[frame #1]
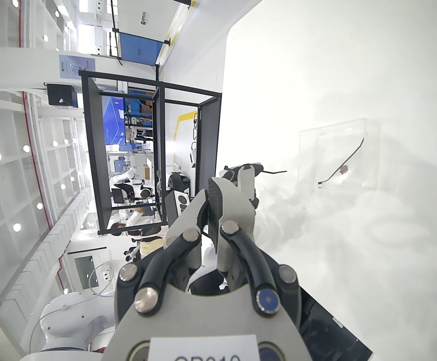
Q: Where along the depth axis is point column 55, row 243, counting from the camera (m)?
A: 3.40 m
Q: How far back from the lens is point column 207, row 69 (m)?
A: 2.14 m
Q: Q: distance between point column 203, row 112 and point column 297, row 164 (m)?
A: 1.07 m
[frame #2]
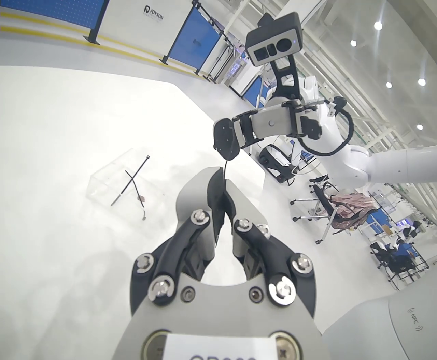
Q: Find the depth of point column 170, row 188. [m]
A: 0.33 m
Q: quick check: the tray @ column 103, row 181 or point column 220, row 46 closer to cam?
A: the tray @ column 103, row 181
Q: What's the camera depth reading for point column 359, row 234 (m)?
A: 3.77 m
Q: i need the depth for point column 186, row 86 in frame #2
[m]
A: 2.92 m
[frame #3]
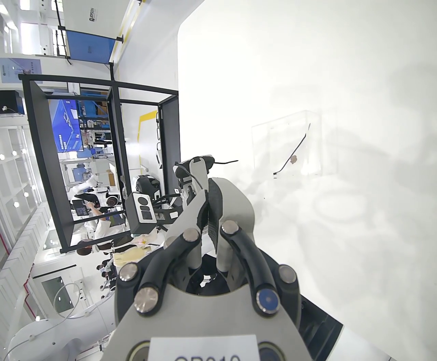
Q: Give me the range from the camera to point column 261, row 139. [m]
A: 0.32 m
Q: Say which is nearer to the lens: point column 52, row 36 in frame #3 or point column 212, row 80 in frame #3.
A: point column 212, row 80 in frame #3
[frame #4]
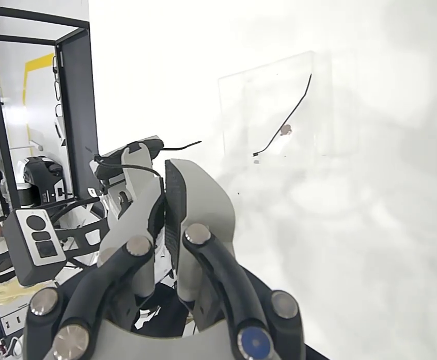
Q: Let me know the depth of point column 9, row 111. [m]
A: 3.16 m
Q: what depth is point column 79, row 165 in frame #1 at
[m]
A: 4.59 m
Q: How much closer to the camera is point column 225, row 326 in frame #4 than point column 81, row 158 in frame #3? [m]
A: 3.68 m
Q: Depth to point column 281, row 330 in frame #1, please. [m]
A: 0.05 m
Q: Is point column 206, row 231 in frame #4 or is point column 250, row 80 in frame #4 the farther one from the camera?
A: point column 250, row 80 in frame #4
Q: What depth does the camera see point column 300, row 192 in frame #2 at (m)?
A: 3.01 m
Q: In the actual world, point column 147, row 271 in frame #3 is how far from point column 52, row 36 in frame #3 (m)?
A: 5.59 m
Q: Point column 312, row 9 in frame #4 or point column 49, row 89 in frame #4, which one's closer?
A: point column 312, row 9 in frame #4
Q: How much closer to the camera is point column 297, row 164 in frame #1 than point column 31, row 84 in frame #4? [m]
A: 2.19 m
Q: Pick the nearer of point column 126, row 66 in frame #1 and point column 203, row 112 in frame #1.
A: point column 203, row 112 in frame #1
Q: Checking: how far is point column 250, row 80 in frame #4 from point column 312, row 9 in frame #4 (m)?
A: 0.09 m
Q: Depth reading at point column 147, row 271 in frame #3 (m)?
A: 0.07 m
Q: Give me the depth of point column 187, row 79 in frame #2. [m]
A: 3.21 m
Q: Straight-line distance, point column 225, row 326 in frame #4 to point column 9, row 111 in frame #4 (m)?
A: 4.56 m
